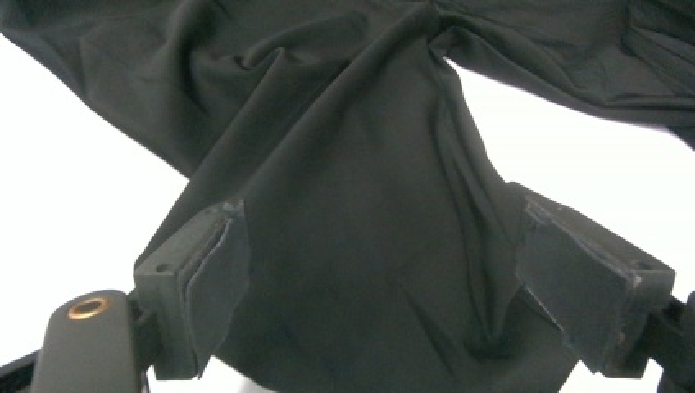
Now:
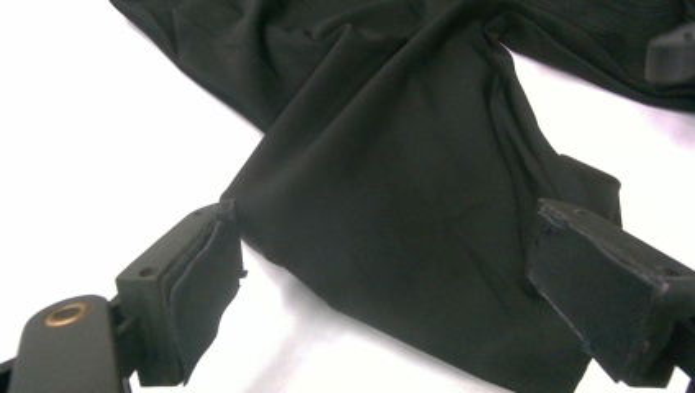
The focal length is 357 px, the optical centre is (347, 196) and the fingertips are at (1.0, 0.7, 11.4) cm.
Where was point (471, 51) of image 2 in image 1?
[415, 71]
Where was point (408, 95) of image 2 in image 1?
[347, 128]
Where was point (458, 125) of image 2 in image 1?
[401, 157]
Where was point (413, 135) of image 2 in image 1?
[352, 173]
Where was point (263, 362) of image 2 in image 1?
out of view
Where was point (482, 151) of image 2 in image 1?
[427, 185]
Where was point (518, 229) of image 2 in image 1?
[468, 277]
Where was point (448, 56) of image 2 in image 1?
[391, 78]
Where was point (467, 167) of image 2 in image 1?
[412, 206]
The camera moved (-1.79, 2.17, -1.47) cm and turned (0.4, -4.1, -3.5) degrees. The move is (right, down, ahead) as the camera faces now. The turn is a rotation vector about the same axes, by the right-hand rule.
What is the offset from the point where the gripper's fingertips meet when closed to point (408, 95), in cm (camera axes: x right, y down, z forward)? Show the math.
In image 1: (347, 128)
Lens distortion: small
Corrected for the turn = (347, 128) rotated by (-0.4, 4.1, 3.5) degrees = (377, 131)
Shift in y = 131 - 95 = 36 px
Pixels from centre = 131 - 196 = -65 px
Depth = (focal length * move down - pixels from centre * move ahead) / shift = (357 * 2.17 - (-65) * (-1.47)) / 36 = (774.69 - 95.55) / 36 = 679.14 / 36 = 18.9 cm
Right of the camera = (x - centre x) * depth / focal length = (408 - 347) * 18.9 / 357 = 3.2 cm
Down from the camera = (y - centre y) * depth / focal length = (95 - 196) * 18.9 / 357 = -5.3 cm
From the fingertips = (right, down, depth) - fingertips = (3.2, -5.3, 18.9) - (1.0, 0.7, 11.4) = (2.2, -6.0, 7.5) cm
Between the fingers? no
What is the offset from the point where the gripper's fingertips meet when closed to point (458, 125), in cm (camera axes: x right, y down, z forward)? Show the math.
In image 1: (401, 157)
Lens distortion: small
Corrected for the turn = (401, 157) rotated by (-0.4, 4.1, 3.5) degrees = (430, 163)
Shift in y = 163 - 125 = 38 px
Pixels from centre = 163 - 196 = -33 px
Depth = (focal length * move down - pixels from centre * move ahead) / shift = (357 * 2.17 - (-33) * (-1.47)) / 38 = (774.69 - 48.51) / 38 = 726.18 / 38 = 19.1 cm
Right of the camera = (x - centre x) * depth / focal length = (458 - 347) * 19.1 / 357 = 5.9 cm
Down from the camera = (y - centre y) * depth / focal length = (125 - 196) * 19.1 / 357 = -3.8 cm
From the fingertips = (right, down, depth) - fingertips = (5.9, -3.8, 19.1) - (1.0, 0.7, 11.4) = (4.9, -4.5, 7.7) cm
Between the fingers? no
